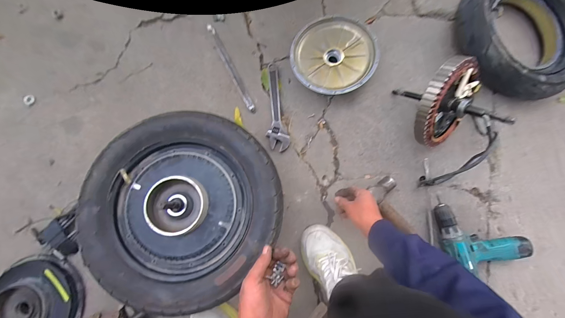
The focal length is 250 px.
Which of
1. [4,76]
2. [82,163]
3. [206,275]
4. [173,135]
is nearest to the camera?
[206,275]

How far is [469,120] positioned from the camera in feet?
2.085

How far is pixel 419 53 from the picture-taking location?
0.687 m

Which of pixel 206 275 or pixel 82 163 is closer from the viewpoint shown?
pixel 206 275

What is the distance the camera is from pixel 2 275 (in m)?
0.580

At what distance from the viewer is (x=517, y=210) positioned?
643 millimetres

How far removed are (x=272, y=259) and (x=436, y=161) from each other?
0.497m

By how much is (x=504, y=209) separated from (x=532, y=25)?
1.711 feet

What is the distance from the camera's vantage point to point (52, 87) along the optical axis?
0.701 meters

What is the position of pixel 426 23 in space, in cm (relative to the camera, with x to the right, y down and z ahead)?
(40.7, -38.3, 70.2)

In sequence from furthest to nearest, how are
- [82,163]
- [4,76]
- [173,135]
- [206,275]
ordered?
[4,76], [82,163], [173,135], [206,275]

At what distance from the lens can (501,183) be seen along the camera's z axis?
633mm

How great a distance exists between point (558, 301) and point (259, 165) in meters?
0.829

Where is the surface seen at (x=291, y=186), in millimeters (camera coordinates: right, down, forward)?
(24, 70, 635)

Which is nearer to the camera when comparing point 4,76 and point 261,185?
point 261,185

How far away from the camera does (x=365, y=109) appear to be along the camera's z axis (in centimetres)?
67.2

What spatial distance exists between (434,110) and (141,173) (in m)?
0.603

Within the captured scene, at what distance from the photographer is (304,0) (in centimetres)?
71.9

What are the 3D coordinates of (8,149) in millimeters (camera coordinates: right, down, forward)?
(-694, -24, 629)

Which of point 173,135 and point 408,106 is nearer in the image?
point 173,135

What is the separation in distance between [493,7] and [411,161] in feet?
1.448

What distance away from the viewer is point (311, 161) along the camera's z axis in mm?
659

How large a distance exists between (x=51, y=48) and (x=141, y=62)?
262 mm
